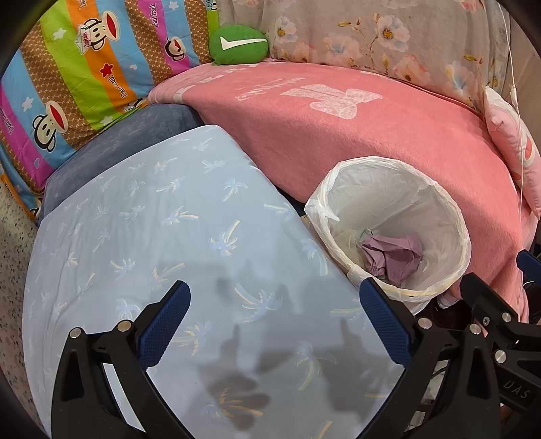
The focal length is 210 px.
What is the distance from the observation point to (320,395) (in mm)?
137

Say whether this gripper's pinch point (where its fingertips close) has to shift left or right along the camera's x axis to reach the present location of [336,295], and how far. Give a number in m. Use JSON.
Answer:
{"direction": "right", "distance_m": 0.064}

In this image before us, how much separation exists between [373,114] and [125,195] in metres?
0.556

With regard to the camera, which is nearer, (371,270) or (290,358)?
(290,358)

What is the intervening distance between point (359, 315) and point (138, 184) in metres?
0.427

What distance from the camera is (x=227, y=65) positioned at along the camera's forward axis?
937 millimetres

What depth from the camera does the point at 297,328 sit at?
0.182 meters

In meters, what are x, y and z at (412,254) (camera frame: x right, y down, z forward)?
(0.254, 0.062, 0.321)

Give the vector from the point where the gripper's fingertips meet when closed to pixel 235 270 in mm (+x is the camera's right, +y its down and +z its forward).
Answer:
(-44, 22, 96)

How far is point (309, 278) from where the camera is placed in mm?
215

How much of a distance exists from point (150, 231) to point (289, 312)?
0.225 m

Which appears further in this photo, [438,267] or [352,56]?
[352,56]

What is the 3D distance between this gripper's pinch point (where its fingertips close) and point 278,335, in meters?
0.090

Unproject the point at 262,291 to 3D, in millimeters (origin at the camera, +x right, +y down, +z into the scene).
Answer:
(-13, 74, 210)

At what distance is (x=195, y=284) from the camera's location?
21.6cm

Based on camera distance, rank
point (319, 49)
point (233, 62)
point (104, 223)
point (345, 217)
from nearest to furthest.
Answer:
point (104, 223) → point (345, 217) → point (319, 49) → point (233, 62)

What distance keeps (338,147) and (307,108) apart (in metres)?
0.116

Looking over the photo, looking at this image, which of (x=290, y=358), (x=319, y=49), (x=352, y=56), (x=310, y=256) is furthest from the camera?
(x=319, y=49)

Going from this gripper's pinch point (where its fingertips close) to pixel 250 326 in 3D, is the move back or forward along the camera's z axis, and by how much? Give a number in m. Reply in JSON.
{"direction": "forward", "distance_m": 0.056}

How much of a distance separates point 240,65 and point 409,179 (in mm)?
967

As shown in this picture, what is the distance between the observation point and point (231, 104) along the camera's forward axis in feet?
1.646

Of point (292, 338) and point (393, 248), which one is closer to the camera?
point (292, 338)

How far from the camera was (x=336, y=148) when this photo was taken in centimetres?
38.1

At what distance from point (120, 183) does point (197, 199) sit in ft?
0.748

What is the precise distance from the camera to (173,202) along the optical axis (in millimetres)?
305

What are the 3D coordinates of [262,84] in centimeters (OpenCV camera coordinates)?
(-4.0, -43.6, 55.9)

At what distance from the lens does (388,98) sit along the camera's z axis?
0.473 m
